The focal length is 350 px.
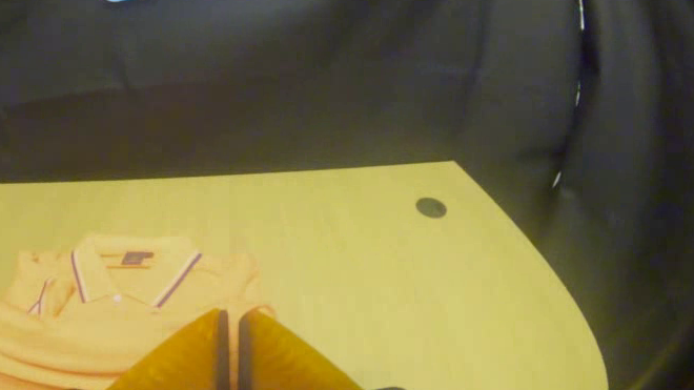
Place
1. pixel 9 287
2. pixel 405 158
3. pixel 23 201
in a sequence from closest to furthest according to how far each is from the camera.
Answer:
pixel 9 287 → pixel 23 201 → pixel 405 158

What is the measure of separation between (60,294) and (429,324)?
440 millimetres

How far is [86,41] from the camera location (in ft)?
1.211

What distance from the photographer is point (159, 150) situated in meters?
0.517

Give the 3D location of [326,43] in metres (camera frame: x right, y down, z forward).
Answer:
(-0.016, -0.269, 0.498)

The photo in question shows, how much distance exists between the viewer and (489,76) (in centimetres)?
59.2

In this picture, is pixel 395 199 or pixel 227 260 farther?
pixel 395 199

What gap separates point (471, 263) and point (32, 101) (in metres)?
0.777

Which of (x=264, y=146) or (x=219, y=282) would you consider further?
(x=264, y=146)

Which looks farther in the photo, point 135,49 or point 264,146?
point 264,146

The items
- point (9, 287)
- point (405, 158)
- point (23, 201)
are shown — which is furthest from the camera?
point (405, 158)

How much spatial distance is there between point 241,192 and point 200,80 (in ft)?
0.713

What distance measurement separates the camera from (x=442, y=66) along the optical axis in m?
0.574

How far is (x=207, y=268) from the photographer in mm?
375

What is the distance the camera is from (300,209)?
0.513 metres

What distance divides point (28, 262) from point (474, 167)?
31.77 inches

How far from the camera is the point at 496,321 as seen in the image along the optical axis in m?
0.387

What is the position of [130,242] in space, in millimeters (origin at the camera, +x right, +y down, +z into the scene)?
(-278, 75, 380)

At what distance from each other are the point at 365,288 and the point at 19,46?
0.694 metres

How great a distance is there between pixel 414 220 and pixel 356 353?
25.8 centimetres

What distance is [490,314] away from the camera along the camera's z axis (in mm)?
394

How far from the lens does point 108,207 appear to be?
43.6cm

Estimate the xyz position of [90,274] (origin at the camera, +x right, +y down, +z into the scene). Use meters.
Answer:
(-0.301, 0.118, 0.320)
